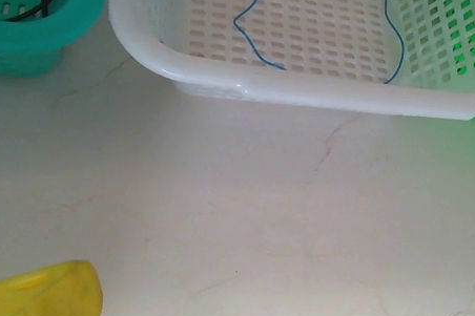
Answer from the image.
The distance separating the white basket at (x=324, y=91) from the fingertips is 128 mm.
